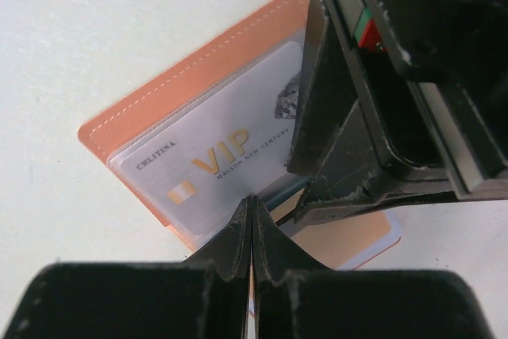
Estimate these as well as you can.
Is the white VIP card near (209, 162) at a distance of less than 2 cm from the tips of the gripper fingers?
nope
